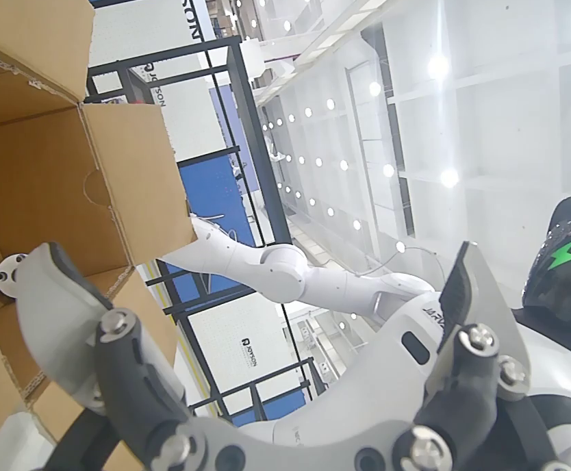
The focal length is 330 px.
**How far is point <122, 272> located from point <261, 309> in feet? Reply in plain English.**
About 10.5 feet, straight-line.

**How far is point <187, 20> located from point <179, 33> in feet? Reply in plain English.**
About 0.4 feet, straight-line.

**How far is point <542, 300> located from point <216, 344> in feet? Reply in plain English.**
About 11.3 feet, straight-line.

